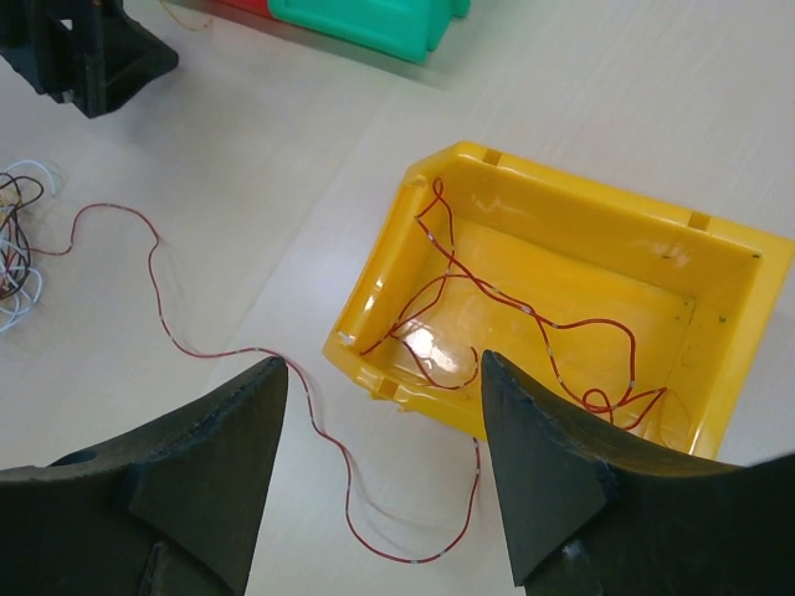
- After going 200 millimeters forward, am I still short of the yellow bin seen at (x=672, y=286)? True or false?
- false
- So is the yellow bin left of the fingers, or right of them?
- Right, that's it.
